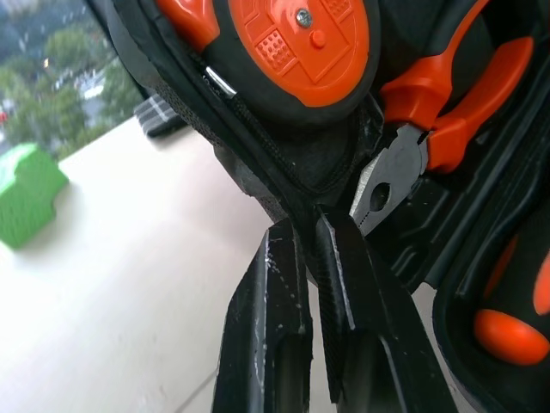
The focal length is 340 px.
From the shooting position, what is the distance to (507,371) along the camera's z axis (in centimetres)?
10.0

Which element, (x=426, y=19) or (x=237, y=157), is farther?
(x=426, y=19)

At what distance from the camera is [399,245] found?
0.413 feet

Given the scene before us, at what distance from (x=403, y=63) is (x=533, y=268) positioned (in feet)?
0.266

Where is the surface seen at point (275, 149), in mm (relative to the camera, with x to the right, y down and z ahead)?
(0, -16, 94)

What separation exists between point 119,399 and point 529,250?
0.599 ft

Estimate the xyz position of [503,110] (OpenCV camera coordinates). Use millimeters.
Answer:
(89, -38, 133)

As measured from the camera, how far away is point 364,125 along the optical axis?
0.116m

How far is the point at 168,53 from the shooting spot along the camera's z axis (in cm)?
7.7

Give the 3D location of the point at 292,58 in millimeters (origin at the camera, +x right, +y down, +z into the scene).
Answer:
(4, -39, 90)

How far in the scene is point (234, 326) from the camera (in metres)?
0.061

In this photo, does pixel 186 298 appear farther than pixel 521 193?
Yes

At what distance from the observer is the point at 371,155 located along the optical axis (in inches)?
4.61

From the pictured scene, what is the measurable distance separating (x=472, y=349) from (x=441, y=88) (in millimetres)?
86

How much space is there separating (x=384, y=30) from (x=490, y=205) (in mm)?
75

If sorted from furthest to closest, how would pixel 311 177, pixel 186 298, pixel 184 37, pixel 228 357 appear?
1. pixel 186 298
2. pixel 311 177
3. pixel 184 37
4. pixel 228 357

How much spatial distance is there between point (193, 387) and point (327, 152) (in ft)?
0.394

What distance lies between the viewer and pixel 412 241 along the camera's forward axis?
0.126 m

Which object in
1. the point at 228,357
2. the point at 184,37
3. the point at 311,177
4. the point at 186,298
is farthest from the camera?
the point at 186,298

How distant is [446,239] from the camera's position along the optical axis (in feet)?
0.411

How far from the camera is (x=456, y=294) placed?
4.54 inches
